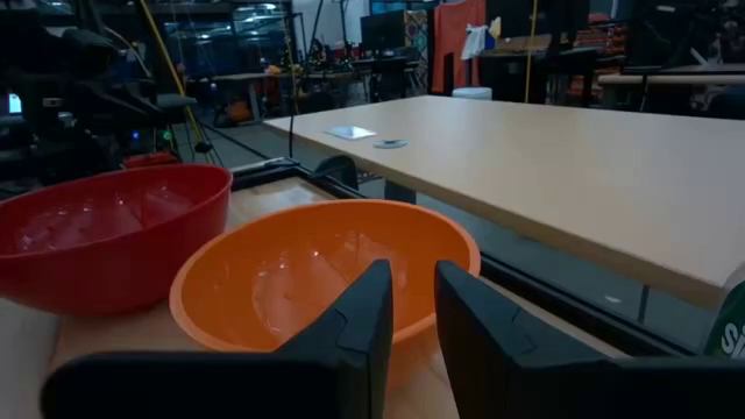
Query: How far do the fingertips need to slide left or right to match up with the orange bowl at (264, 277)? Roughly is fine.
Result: 4 inches left
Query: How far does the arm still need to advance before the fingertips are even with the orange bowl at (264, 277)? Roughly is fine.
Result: roughly 8 inches
